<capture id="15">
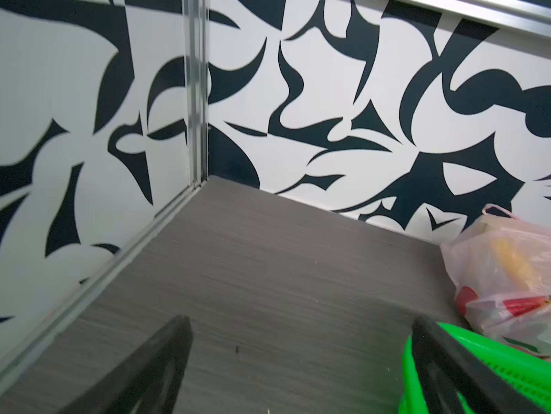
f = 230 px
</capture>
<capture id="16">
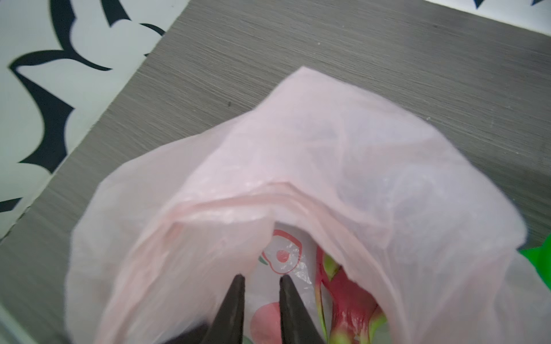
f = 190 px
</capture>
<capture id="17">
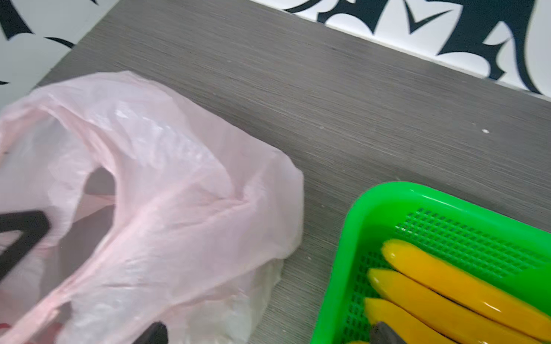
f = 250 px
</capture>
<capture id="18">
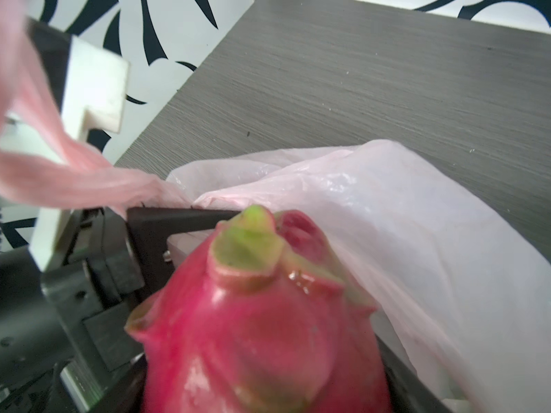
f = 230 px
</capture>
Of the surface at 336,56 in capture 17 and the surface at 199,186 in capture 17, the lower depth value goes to the surface at 199,186 in capture 17.
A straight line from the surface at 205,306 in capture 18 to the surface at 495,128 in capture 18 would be 40 cm long.
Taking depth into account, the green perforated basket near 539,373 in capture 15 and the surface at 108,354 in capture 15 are 47 cm apart.
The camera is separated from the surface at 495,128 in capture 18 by 30 cm.
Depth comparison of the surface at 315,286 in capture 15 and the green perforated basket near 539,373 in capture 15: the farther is the surface at 315,286 in capture 15.
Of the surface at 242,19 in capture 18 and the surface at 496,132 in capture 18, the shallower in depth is the surface at 496,132 in capture 18.
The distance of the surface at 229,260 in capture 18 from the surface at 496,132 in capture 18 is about 38 cm.
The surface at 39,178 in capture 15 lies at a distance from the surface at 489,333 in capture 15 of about 62 cm.
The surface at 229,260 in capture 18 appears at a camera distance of 7 cm.
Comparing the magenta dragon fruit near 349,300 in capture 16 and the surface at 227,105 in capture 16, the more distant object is the surface at 227,105 in capture 16.
